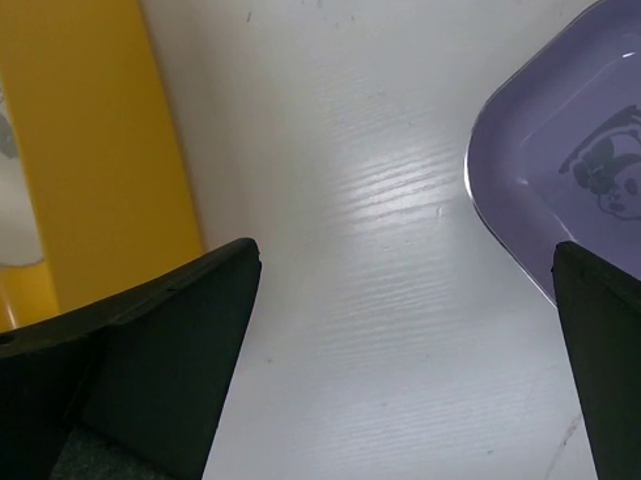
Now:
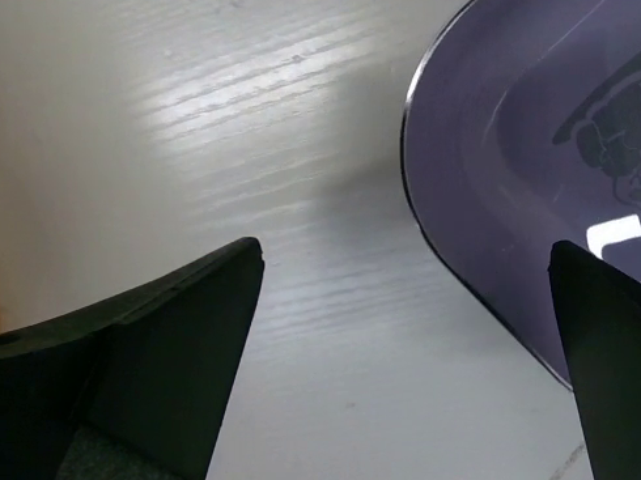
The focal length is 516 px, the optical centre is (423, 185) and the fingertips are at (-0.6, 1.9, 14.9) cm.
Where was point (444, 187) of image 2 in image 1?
[492, 189]
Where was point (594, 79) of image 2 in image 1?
[581, 134]
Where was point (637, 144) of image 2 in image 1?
[611, 174]
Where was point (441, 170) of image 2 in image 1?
[490, 180]
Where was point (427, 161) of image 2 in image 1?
[482, 172]
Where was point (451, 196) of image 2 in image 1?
[496, 196]
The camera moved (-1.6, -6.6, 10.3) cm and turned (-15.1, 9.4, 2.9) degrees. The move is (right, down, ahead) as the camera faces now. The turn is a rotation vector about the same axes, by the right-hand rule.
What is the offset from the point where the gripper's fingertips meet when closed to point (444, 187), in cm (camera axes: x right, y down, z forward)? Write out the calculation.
In image 1: (492, 189)
Lens distortion: small
With the camera's turn undone = (492, 189) rotated by (15.1, -9.4, -2.9) degrees = (404, 49)
Parallax in y = 49 - 187 = -138 px
Pixels from centre = 49 - 185 = -136 px
Depth = (focal length · move down - pixels from centre · move ahead) / parallax = (516 · (-6.6) - (-136) · 10.3) / (-138) = (-3405.6 - (-1400.8)) / (-138) = -2004.8 / (-138) = 14.5 cm
Right of the camera = (x - centre x) · depth / focal length = (444 - 423) · 14.5 / 516 = 0.6 cm
Down from the camera = (y - centre y) · depth / focal length = (187 - 185) · 14.5 / 516 = 0.1 cm
Offset = (right, down, depth) - fingertips = (0.6, 0.1, 14.5) - (-0.6, 1.9, 14.9) = (1.2, -1.8, -0.4) cm
Is that point where the fingertips would close? maybe
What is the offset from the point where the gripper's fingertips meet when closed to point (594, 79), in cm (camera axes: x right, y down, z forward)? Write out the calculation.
In image 1: (581, 134)
Lens distortion: small
With the camera's turn undone = (581, 134) rotated by (15.1, -9.4, -2.9) degrees = (492, -12)
Parallax in x = 492 - 594 = -102 px
Pixels from centre = 492 - 423 = 69 px
Depth = (focal length · move right - pixels from centre · move ahead) / parallax = (516 · (-1.6) - 69 · 10.3) / (-102) = (-825.6 - 710.7) / (-102) = -1536.3 / (-102) = 15.1 cm
Right of the camera = (x - centre x) · depth / focal length = (594 - 423) · 15.1 / 516 = 5.0 cm
Down from the camera = (y - centre y) · depth / focal length = (79 - 185) · 15.1 / 516 = -3.1 cm
Offset = (right, down, depth) - fingertips = (5.0, -3.1, 15.1) - (-0.6, 1.9, 14.9) = (5.6, -5.0, 0.2) cm
Is that point where the fingertips would close? no
